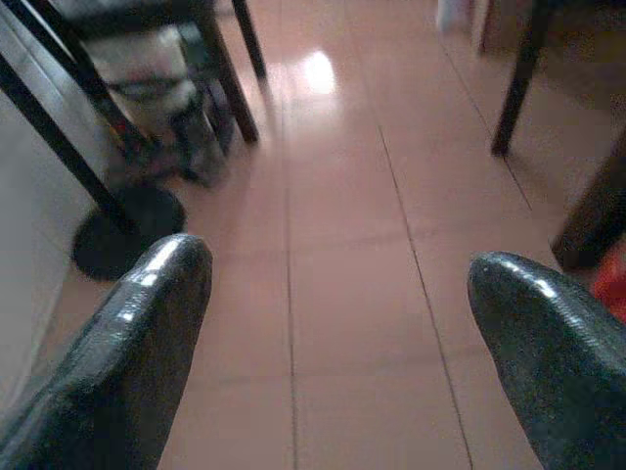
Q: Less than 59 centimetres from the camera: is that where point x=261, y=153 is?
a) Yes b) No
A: b) No
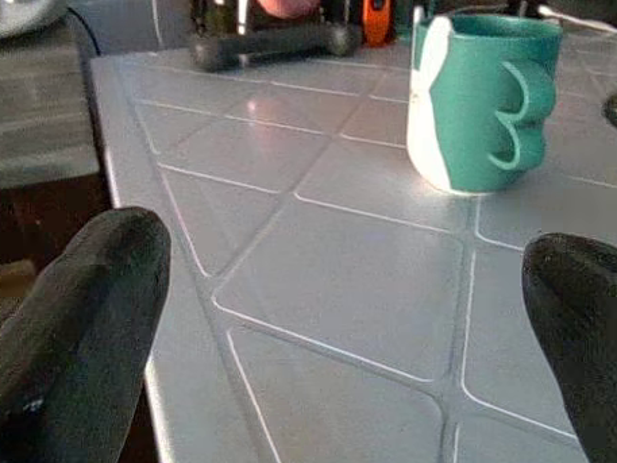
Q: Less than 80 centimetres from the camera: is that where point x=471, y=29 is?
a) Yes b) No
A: a) Yes
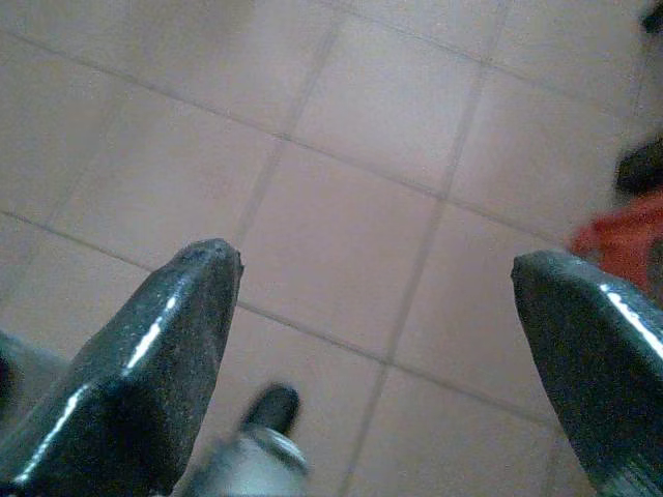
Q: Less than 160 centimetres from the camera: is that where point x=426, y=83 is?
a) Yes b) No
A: a) Yes
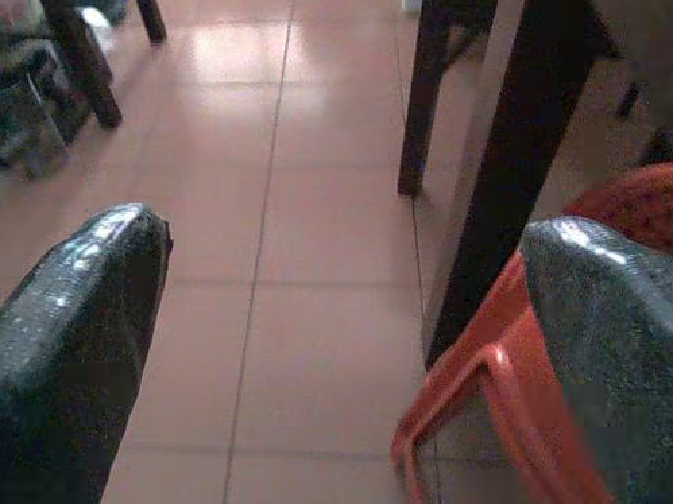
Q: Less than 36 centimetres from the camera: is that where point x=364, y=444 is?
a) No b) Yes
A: a) No
